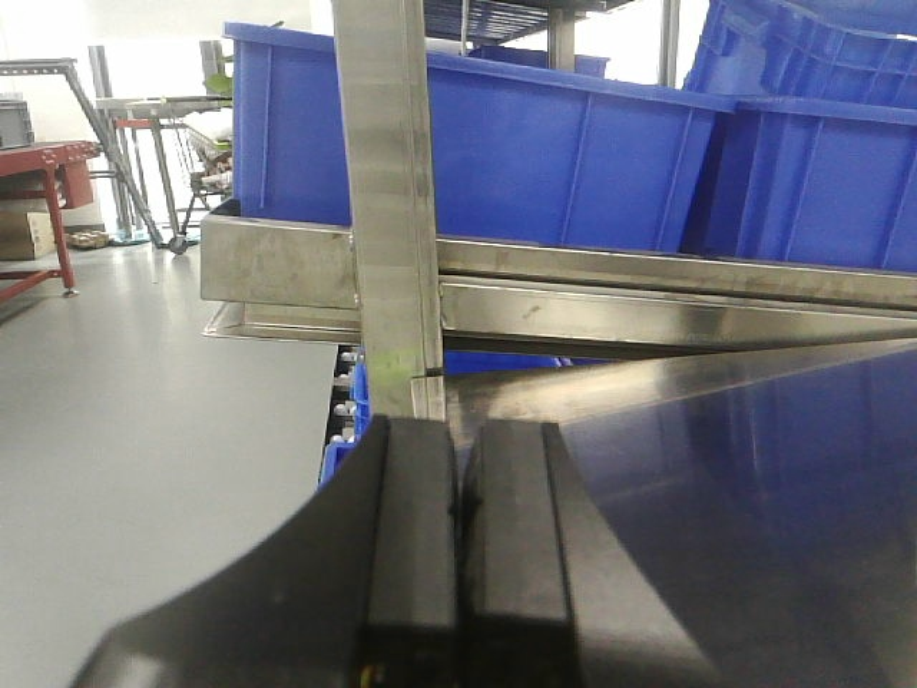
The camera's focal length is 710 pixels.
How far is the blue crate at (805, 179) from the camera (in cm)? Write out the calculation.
True size ≈ 14.3 cm
Edges: (799, 260), (812, 100)
Apparent size = √((812 − 799)² + (260 − 100)²) = 161 px
Distance = focal length × true size / apparent size = 710 × 14.3 / 161 = 63.1 cm
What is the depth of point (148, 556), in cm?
149.6
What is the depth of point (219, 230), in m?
0.580
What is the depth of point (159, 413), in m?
2.129
